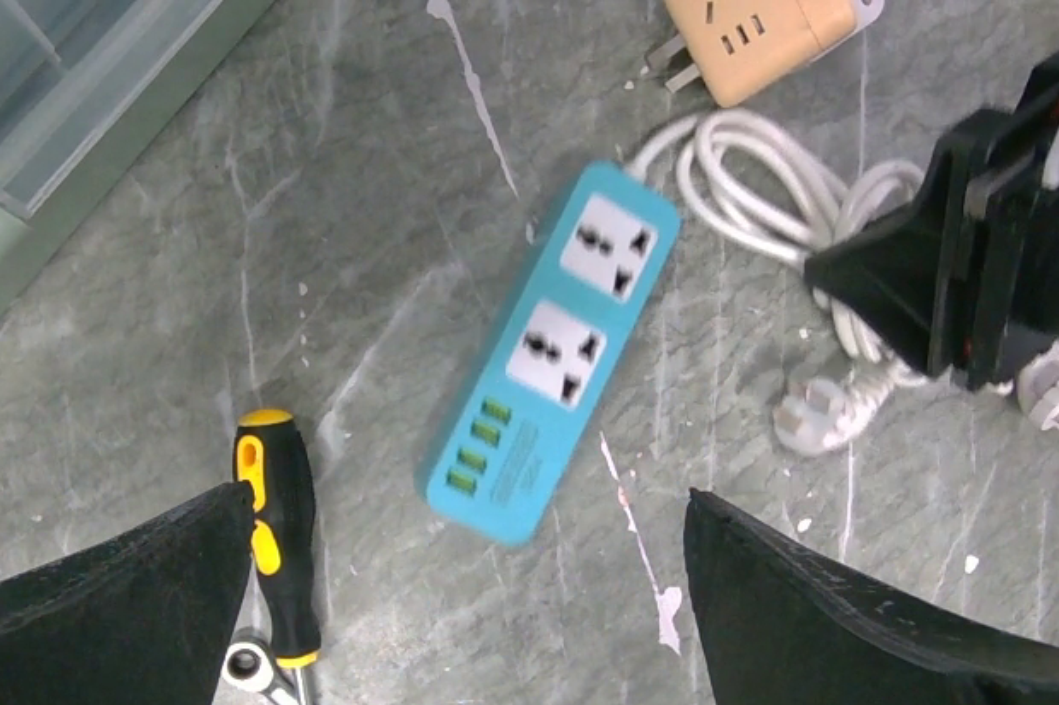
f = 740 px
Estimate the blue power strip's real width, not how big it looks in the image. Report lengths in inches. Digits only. 2.0
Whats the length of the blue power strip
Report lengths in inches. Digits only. 6.3
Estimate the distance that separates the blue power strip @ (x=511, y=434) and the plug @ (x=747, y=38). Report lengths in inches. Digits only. 7.5
